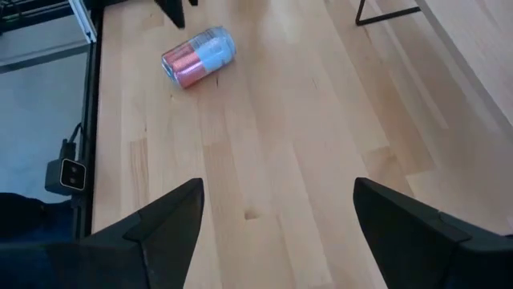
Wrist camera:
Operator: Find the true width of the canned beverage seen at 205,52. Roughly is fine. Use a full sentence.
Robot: For the canned beverage seen at 205,52, the width is 6 cm.
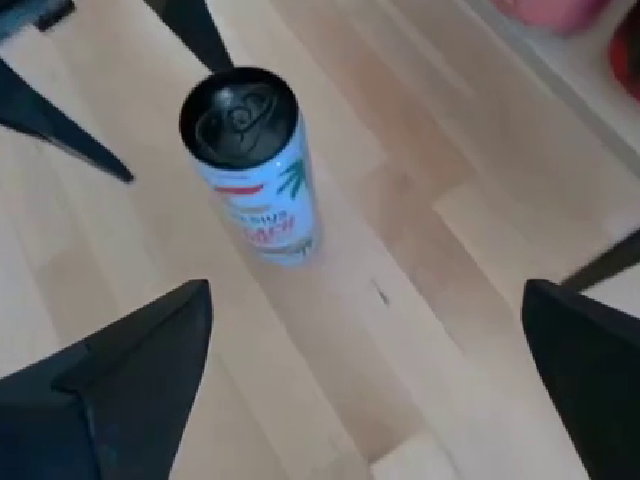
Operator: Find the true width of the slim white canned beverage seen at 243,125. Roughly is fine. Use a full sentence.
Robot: For the slim white canned beverage seen at 243,125, the width is 5 cm.
